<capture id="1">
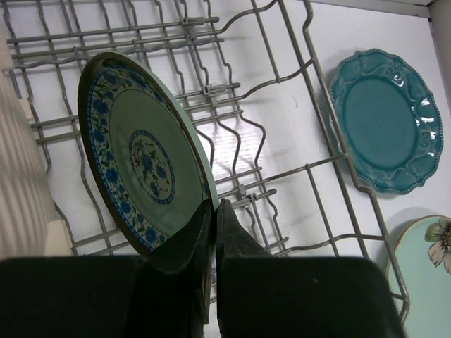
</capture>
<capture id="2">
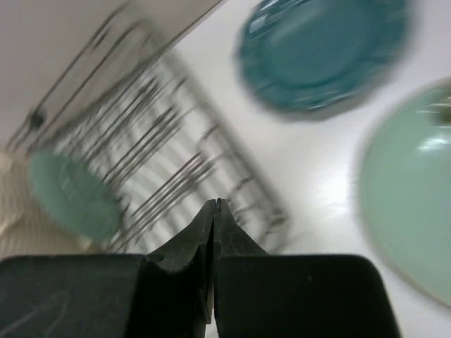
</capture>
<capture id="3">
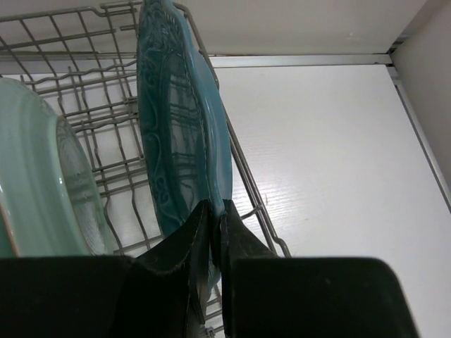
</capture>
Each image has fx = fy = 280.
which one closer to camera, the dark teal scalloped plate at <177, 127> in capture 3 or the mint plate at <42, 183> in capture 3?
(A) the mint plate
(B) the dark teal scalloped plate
A

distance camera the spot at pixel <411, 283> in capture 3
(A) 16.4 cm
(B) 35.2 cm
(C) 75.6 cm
B

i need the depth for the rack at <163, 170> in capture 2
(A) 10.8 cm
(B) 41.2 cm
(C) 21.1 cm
B

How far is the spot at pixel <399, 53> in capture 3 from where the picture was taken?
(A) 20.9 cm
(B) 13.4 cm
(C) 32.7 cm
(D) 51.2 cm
D

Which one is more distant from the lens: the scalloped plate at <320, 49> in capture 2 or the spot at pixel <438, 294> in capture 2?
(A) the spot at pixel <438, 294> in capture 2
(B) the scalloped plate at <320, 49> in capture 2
B

